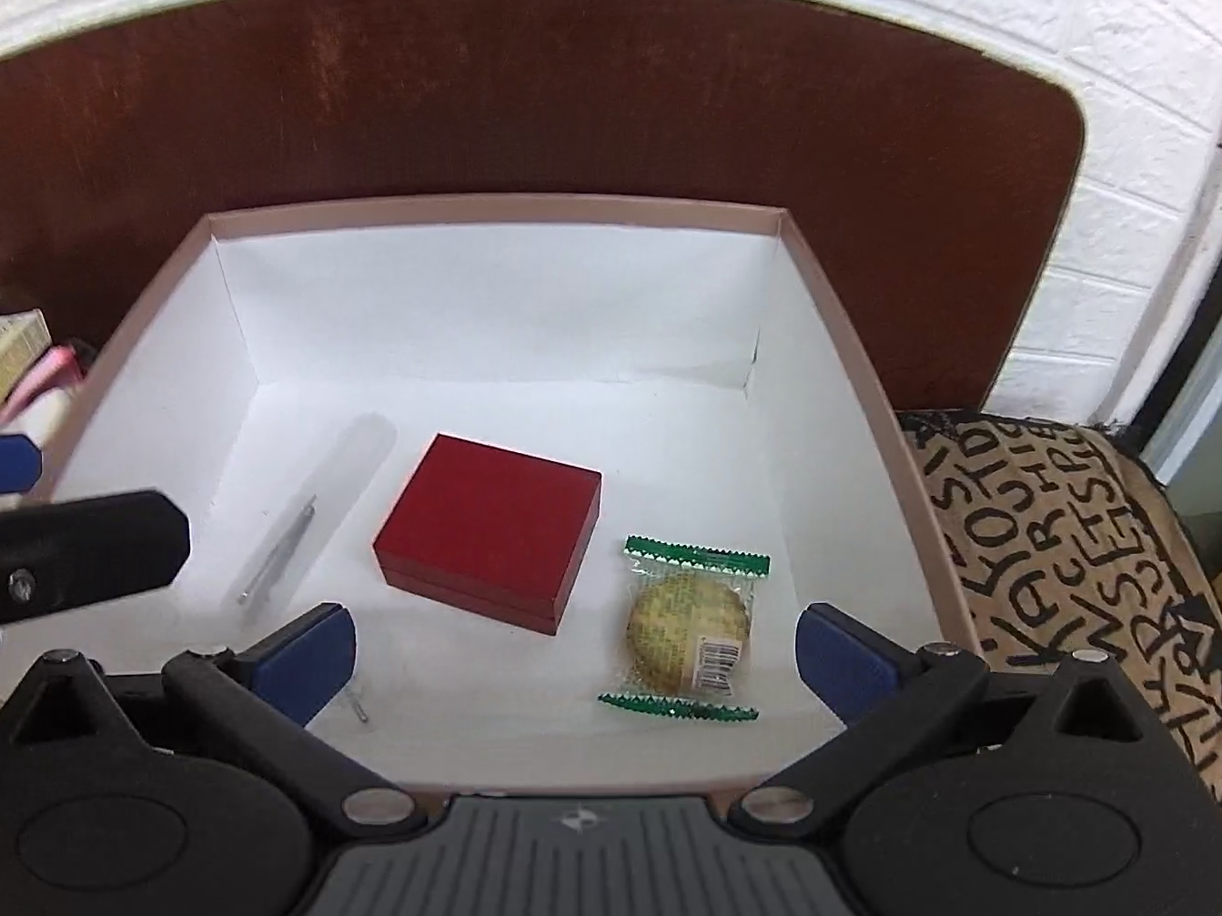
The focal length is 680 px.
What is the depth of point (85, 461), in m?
0.211
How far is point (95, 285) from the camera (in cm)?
33.0
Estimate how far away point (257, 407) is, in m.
0.371
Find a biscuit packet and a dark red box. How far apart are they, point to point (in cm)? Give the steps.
Biscuit packet: at (685, 641), depth: about 26.2 cm
Dark red box: at (488, 530), depth: about 28.2 cm
Gap in the image plane: about 9.1 cm
Depth gap = 28.2 - 26.2 = 2.0 cm
Total distance = sqrt(gap in the image plane^2 + depth gap^2) = sqrt(9.1^2 + 2.0^2) = 9.3 cm
